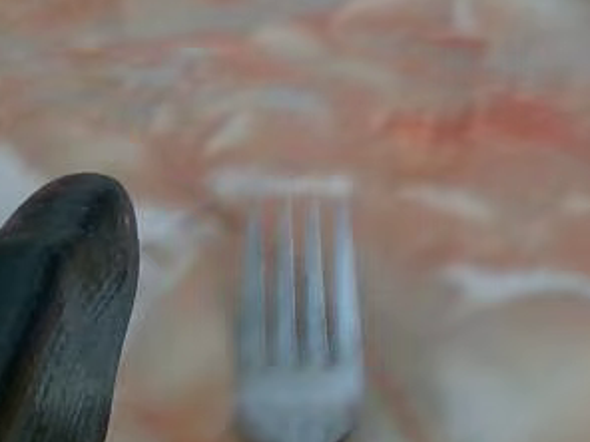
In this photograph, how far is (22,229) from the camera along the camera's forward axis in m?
0.081

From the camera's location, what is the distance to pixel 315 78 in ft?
0.818

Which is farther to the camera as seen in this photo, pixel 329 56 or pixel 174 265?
pixel 329 56

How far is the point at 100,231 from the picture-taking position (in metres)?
0.088

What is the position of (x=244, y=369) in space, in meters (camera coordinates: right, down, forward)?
(-0.010, 0.028, 0.161)

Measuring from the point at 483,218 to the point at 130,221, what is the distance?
113 mm

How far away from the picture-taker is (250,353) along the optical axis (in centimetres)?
16.4

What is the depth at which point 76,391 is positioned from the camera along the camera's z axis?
77 mm

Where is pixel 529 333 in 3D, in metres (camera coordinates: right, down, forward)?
(0.048, 0.023, 0.169)

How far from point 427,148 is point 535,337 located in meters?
0.069

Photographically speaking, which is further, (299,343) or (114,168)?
(114,168)

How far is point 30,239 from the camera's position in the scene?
0.078 metres

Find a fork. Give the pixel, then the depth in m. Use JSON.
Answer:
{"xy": [295, 353], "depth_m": 0.164}

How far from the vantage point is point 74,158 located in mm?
216

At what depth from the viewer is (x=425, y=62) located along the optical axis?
0.844ft

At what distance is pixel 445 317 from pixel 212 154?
80mm

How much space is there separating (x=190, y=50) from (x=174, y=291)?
112 millimetres

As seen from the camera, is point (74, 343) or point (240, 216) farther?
point (240, 216)
